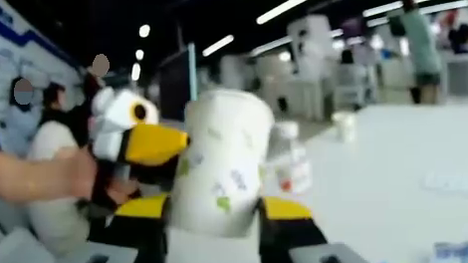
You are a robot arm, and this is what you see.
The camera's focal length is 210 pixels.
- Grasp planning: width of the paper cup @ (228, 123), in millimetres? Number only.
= 45
